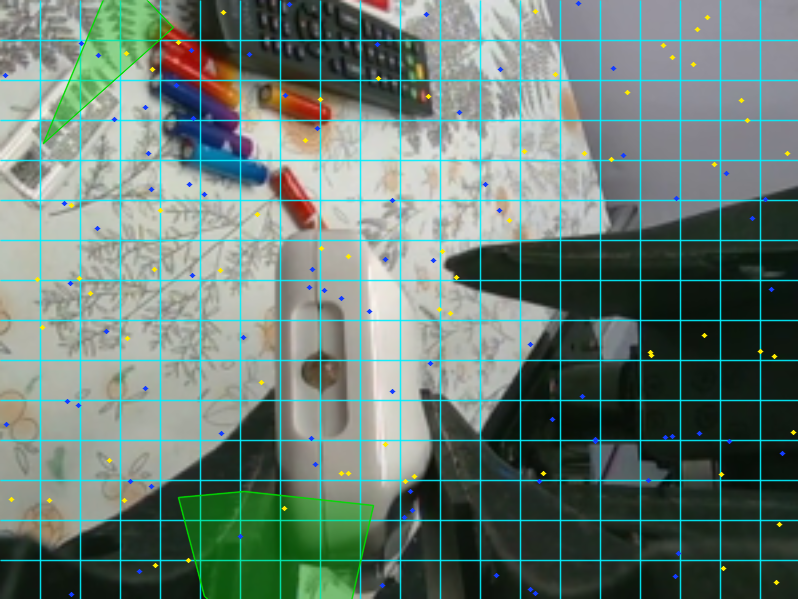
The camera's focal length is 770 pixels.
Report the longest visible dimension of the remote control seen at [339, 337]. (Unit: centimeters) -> 4.7 cm
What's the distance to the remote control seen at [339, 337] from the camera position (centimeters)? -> 10.6 cm
